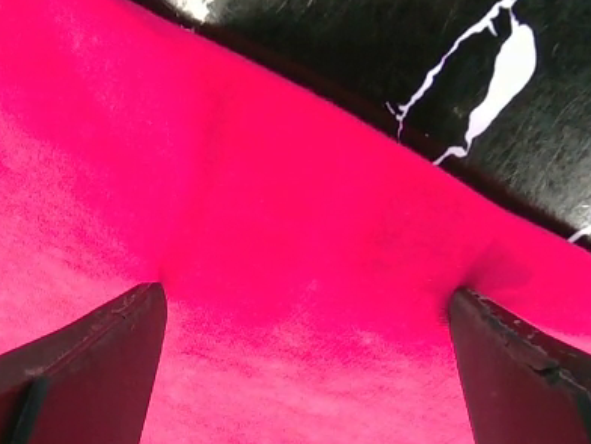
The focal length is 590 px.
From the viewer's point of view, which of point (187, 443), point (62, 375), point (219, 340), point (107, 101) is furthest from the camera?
point (187, 443)

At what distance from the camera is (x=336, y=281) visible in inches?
5.80

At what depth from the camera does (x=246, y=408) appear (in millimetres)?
173

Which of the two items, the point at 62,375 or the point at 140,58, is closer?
the point at 62,375

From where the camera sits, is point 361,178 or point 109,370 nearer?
point 109,370

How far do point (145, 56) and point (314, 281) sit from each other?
0.066 metres

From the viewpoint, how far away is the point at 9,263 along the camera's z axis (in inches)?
6.21

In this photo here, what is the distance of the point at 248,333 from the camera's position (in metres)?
0.159

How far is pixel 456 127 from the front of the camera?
0.130 meters

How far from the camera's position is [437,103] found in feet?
0.422

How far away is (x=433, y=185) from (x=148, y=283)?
72mm

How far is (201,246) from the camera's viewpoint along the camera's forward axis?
0.146m

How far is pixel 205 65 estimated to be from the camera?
4.90 inches

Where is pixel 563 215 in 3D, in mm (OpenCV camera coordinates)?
(63, -2, 137)

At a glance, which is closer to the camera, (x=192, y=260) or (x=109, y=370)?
(x=109, y=370)

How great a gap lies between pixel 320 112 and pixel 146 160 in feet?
0.137

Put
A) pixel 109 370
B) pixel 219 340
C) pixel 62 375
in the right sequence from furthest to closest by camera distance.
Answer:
pixel 219 340
pixel 109 370
pixel 62 375

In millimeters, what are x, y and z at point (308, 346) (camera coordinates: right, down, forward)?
(4, 34, 159)

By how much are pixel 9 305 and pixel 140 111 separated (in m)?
0.074

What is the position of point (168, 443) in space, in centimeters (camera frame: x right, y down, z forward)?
(-4.0, 6.9, 18.3)

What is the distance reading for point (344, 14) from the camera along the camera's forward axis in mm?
122

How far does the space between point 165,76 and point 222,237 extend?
4.1 centimetres

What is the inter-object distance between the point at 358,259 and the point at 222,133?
0.044 m
